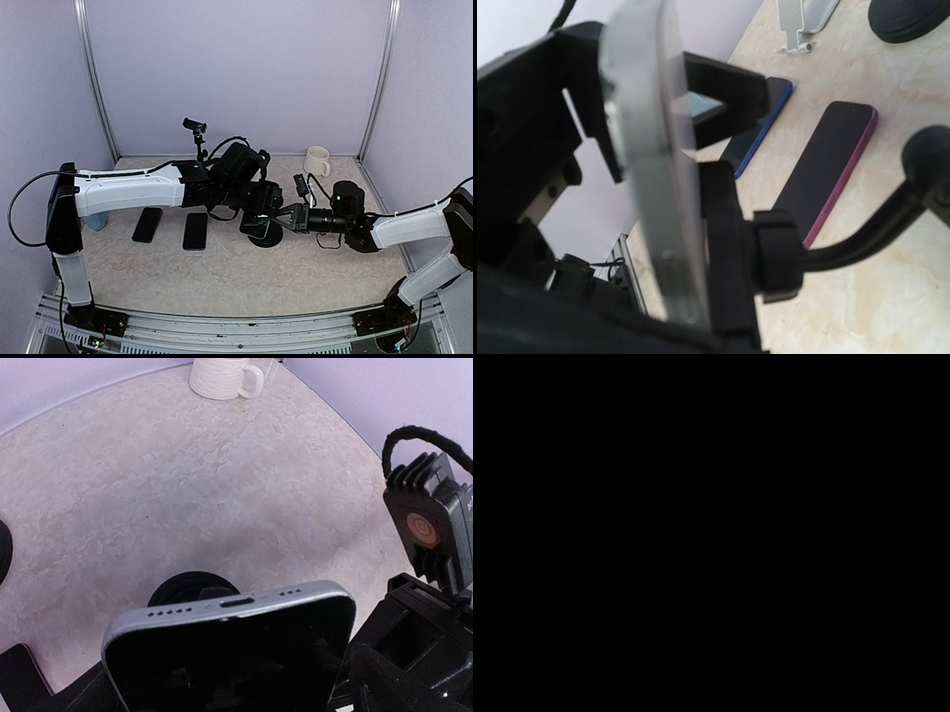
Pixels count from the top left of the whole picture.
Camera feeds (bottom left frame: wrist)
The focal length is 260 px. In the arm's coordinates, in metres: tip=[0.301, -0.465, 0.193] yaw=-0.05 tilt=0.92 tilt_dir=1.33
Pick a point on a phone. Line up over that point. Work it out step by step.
Phone: at (229, 645)
Where the gripper would land: (240, 664)
Gap right in the picture ≈ -0.011 m
Gap up in the picture ≈ 0.007 m
Picture right, in the arm's axes = (cos(yaw), sin(yaw)) = (cos(-0.05), sin(-0.05)) = (0.999, -0.050)
Picture up, in the arm's axes = (-sin(yaw), cos(yaw)) = (0.050, 0.999)
Move = gap right × picture right + gap up × picture up = -0.011 × (0.999, -0.050) + 0.007 × (0.050, 0.999) = (-0.011, 0.008) m
Goal = tip + move = (0.301, -0.465) + (-0.011, 0.008) = (0.290, -0.457) m
Distance to move = √((-0.011)² + 0.008²) = 0.014 m
Lined up before moving (within 0.02 m)? 0.014 < 0.02, so yes
